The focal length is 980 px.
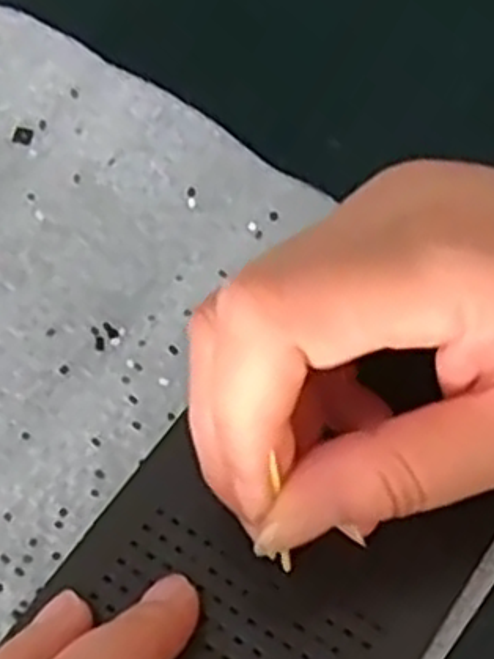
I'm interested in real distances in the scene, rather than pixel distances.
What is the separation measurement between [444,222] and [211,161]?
0.383 feet

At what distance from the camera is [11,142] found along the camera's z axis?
0.987 ft

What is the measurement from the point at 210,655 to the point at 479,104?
0.808 ft

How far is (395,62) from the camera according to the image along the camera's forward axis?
15.02 inches

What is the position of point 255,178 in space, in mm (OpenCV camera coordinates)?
(3, -43, 292)

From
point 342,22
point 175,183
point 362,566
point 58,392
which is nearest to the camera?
point 362,566

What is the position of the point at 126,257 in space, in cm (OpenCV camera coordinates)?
(-3.4, -2.0, 27.9)

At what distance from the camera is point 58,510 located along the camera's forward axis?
9.39 inches

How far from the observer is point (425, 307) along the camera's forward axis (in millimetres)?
185

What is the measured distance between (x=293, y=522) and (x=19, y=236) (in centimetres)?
12.7

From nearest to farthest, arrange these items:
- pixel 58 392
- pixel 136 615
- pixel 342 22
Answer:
1. pixel 136 615
2. pixel 58 392
3. pixel 342 22

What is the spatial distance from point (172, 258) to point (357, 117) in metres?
0.143

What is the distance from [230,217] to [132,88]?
0.175 ft

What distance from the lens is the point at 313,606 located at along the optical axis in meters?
0.222

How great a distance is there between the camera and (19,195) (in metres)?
0.288

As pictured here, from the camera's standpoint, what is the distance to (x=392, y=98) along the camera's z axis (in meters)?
0.387

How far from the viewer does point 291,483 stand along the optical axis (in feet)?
0.651

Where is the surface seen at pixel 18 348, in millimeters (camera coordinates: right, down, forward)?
(-60, 5, 262)

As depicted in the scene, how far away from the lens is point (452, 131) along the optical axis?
0.387 meters

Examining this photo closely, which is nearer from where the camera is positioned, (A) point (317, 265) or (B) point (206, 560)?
(A) point (317, 265)

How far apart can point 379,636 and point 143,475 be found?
0.070 m

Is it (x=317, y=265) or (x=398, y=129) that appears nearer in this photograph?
(x=317, y=265)

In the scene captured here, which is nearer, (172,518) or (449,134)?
(172,518)
